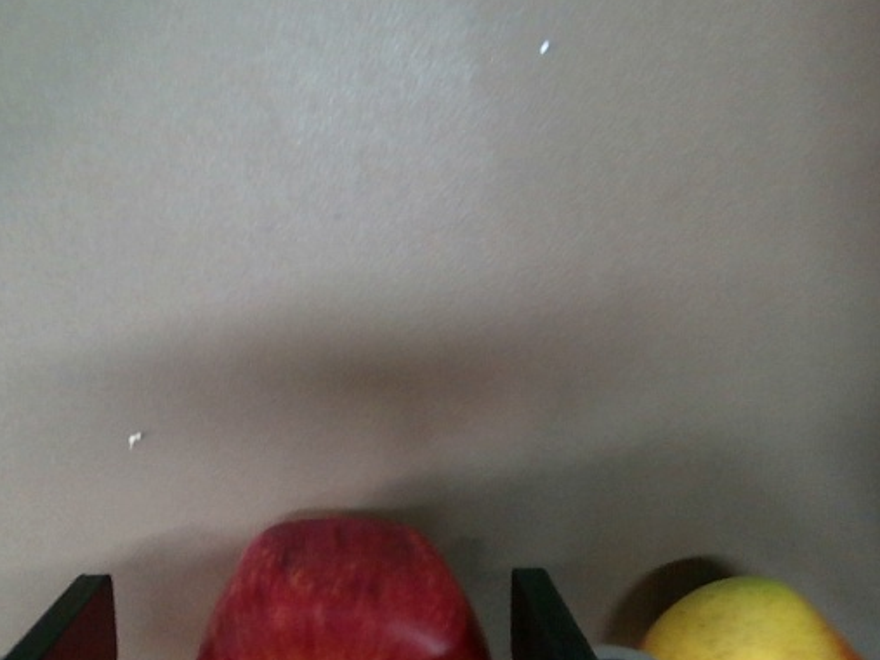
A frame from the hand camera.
Of the red apple and the red-yellow fruit located at [771, 657], how many sit further left in the photo than the red-yellow fruit located at [771, 657]: one or none?
Answer: one
Would pushing the red apple away from the red-yellow fruit located at [771, 657] send it rightward in this image?
Answer: no
